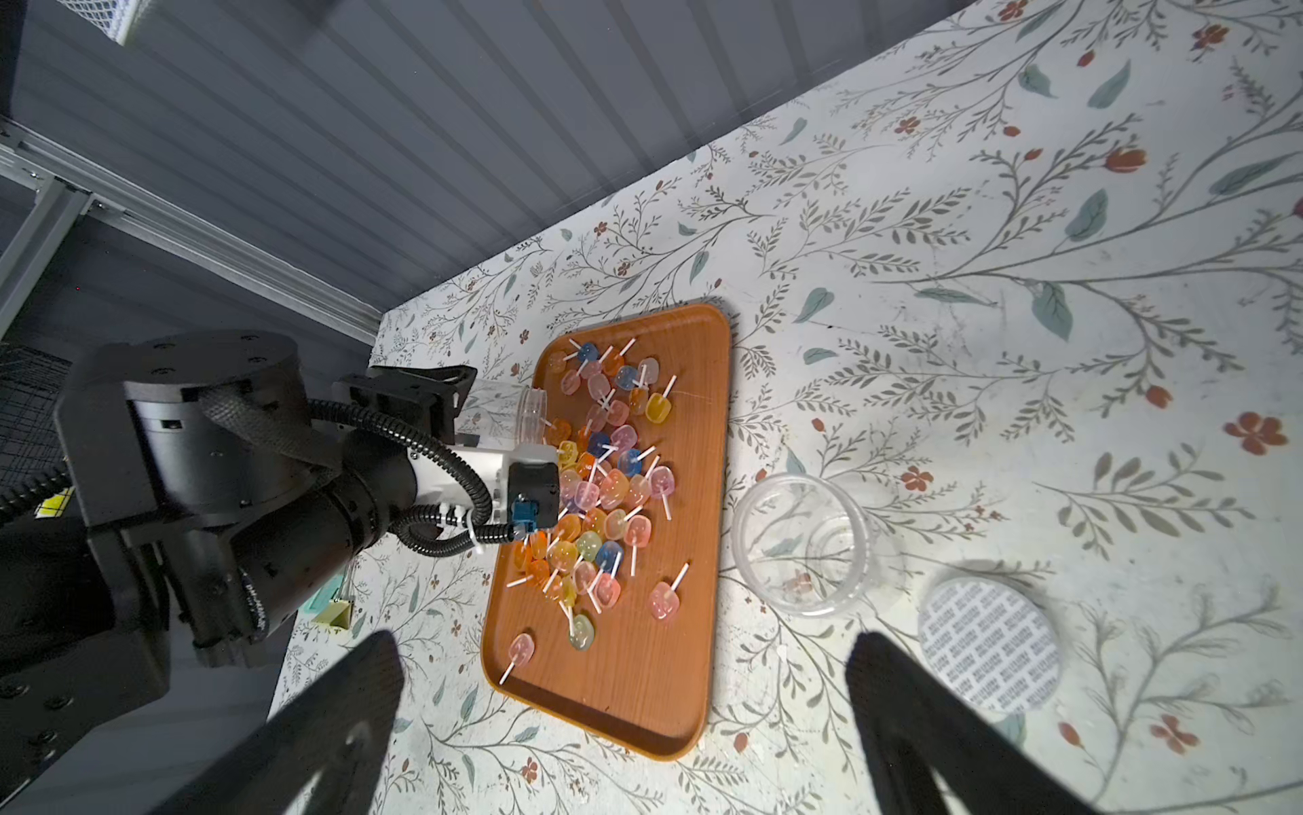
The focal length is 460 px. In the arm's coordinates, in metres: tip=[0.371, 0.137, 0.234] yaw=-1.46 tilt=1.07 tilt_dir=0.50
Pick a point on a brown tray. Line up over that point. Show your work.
Brown tray: pixel (631, 689)
Going straight down, the gripper lands at: (852, 660)
Offset right in the picture ≈ -0.149 m
Offset up in the picture ≈ -0.019 m
Picture right, in the arm's axes = (cos(yaw), sin(yaw)) = (cos(-1.46), sin(-1.46)) = (0.111, -0.994)
Picture up, in the arm's axes = (-sin(yaw), cos(yaw)) = (0.994, 0.111)
Move = offset right × picture right + offset up × picture up = -0.149 × (0.111, -0.994) + (-0.019) × (0.994, 0.111) = (-0.035, 0.146) m
New position = tip + move = (0.371, 0.137) + (-0.035, 0.146) = (0.336, 0.283) m
Length of the move = √((-0.035)² + 0.146²) = 0.150 m
Lined up already (within 0.02 m)? 0.150 ≥ 0.02, so no
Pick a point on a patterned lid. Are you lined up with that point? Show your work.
Patterned lid: pixel (988, 640)
Going straight down, the gripper lands at: (852, 660)
Offset right in the picture ≈ 0.064 m
Offset up in the picture ≈ 0.009 m
Picture right, in the arm's axes = (cos(yaw), sin(yaw)) = (cos(-1.46), sin(-1.46)) = (0.111, -0.994)
Picture up, in the arm's axes = (-sin(yaw), cos(yaw)) = (0.994, 0.111)
Move = offset right × picture right + offset up × picture up = 0.064 × (0.111, -0.994) + 0.009 × (0.994, 0.111) = (0.016, -0.063) m
New position = tip + move = (0.371, 0.137) + (0.016, -0.063) = (0.387, 0.074) m
Length of the move = √(0.016² + (-0.063)²) = 0.065 m
Lined up (within 0.02 m)? 0.065 ≥ 0.02, so no
